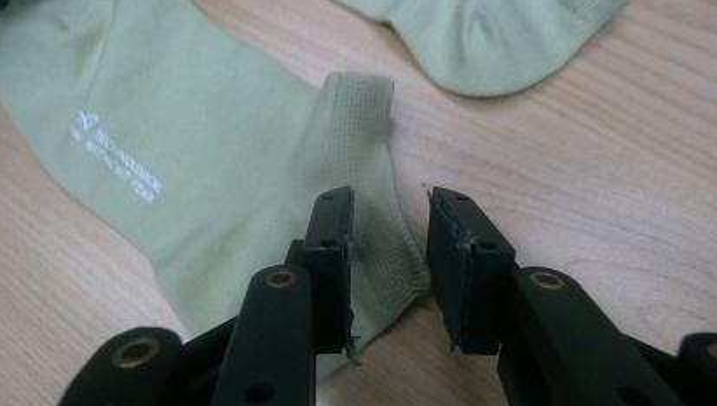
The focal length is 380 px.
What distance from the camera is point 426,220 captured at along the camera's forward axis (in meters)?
0.109

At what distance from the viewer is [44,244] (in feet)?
0.391

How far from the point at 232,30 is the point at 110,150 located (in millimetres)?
62

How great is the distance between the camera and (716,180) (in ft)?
0.378

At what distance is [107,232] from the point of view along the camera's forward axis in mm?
119

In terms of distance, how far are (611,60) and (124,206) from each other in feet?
0.556

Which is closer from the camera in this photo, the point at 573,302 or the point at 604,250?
the point at 573,302

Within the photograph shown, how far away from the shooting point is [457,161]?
0.395ft

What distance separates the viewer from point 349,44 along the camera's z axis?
13.7 cm

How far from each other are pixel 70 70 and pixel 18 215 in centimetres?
5.7

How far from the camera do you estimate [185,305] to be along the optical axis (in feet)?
0.364

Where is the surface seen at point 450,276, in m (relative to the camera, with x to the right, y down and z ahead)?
(0.019, 0.015, 0.079)

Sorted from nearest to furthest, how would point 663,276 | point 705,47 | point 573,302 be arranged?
1. point 573,302
2. point 663,276
3. point 705,47

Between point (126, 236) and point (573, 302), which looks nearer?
point (573, 302)

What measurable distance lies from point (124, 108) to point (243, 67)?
45 millimetres

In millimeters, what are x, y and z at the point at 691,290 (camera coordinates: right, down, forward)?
(93, 24, 106)

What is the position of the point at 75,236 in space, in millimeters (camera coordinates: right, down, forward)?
(-91, 11, 120)

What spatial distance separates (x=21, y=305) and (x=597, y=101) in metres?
0.193

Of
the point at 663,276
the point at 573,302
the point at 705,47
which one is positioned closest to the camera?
the point at 573,302

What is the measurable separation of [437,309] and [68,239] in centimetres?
11.7

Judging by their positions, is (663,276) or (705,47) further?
(705,47)

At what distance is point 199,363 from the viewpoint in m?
0.062

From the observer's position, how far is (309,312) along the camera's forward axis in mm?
60
